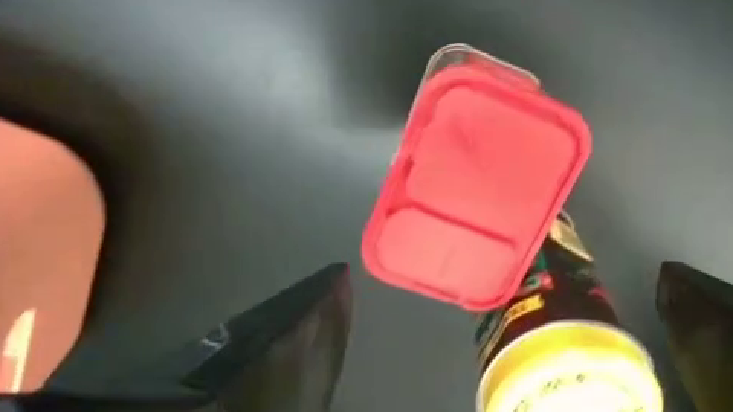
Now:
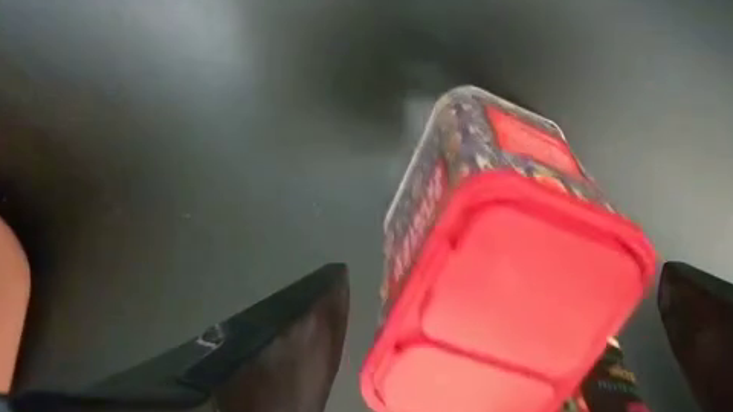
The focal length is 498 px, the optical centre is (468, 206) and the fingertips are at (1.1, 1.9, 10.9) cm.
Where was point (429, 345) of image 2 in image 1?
[412, 207]
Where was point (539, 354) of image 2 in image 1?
[499, 216]
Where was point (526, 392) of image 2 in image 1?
[491, 252]
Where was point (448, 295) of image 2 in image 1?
[424, 163]
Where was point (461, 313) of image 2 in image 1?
[437, 178]
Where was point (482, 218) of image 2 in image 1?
[447, 97]
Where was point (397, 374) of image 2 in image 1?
[388, 235]
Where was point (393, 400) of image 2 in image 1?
[387, 261]
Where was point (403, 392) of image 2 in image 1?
[395, 253]
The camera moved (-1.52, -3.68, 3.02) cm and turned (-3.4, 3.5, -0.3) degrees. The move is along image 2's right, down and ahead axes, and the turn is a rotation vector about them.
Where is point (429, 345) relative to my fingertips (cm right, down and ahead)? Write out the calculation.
Same point in image 1: (412, 207)
Lens distortion: small
With the camera's turn undone = (412, 207) rotated by (3.4, -3.5, 0.3) degrees = (381, 177)
Shift in y = 177 − 345 = -168 px
Pixels from centre = 177 − 206 = -29 px
Depth = (focal length × move down − pixels from centre × move ahead) ÷ shift = (498 × (-3.68) − (-29) × 3.02) ÷ (-168) = (-1832.64 − (-87.58)) ÷ (-168) = -1745.06 ÷ (-168) = 10.4 cm
Right of the camera = (x − centre x) × depth ÷ focal length = (429 − 468) × 10.4 ÷ 498 = -0.8 cm
Down from the camera = (y − centre y) × depth ÷ focal length = (345 − 206) × 10.4 ÷ 498 = 2.9 cm
Offset = (right, down, depth) − fingertips = (-0.8, 2.9, 10.4) − (1.1, 1.9, 10.9) = (-1.9, 1.0, -0.5) cm
Between the fingers? yes
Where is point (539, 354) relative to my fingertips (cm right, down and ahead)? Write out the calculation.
Same point in image 1: (499, 216)
Lens distortion: small
With the camera's turn undone = (499, 216) rotated by (3.4, -3.5, 0.3) degrees = (469, 187)
Shift in y = 187 − 354 = -167 px
Pixels from centre = 187 − 206 = -19 px
Depth = (focal length × move down − pixels from centre × move ahead) ÷ shift = (498 × (-3.68) − (-19) × 3.02) ÷ (-167) = (-1832.64 − (-57.38)) ÷ (-167) = -1775.26 ÷ (-167) = 10.6 cm
Right of the camera = (x − centre x) × depth ÷ focal length = (539 − 468) × 10.6 ÷ 498 = 1.5 cm
Down from the camera = (y − centre y) × depth ÷ focal length = (354 − 206) × 10.6 ÷ 498 = 3.2 cm
Offset = (right, down, depth) − fingertips = (1.5, 3.2, 10.6) − (1.1, 1.9, 10.9) = (0.4, 1.3, -0.3) cm
Between the fingers? maybe
